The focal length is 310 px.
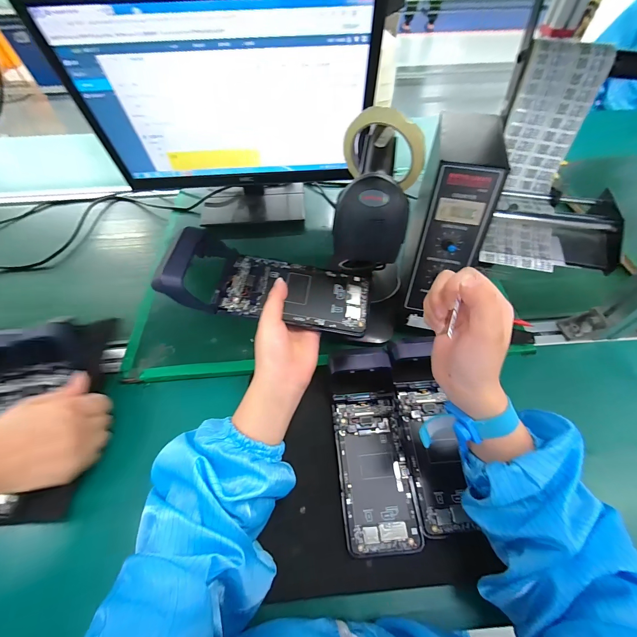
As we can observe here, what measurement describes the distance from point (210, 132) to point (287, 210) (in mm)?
207

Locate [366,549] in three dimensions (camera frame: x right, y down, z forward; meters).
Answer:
(0.049, 0.238, 0.314)

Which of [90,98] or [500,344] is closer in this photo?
[500,344]

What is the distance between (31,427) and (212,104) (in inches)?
19.22

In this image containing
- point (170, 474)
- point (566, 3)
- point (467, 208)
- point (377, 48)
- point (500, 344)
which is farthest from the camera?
point (566, 3)

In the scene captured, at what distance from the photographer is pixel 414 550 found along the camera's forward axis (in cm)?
31.5

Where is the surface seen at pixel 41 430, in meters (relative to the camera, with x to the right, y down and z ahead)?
(-0.282, 0.114, 0.311)

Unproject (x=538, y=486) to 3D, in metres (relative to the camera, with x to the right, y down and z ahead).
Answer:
(0.168, 0.128, 0.233)

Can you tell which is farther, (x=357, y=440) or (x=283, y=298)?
(x=357, y=440)

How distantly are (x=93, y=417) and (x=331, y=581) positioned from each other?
31.4cm

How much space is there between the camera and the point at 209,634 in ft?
0.755

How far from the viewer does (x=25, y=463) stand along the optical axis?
0.999 ft

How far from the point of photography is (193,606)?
0.228m

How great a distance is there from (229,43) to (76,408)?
0.481m

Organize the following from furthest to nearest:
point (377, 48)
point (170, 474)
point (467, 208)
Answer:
point (377, 48)
point (467, 208)
point (170, 474)

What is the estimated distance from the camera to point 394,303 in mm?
454

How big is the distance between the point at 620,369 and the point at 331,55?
2.015 feet

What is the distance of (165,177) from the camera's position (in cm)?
56.8

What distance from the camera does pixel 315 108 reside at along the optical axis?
483mm

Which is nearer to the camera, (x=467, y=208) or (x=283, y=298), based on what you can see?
(x=283, y=298)

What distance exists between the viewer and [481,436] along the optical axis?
254 millimetres

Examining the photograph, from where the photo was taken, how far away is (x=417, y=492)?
1.124 ft

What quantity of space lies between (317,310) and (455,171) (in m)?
0.217
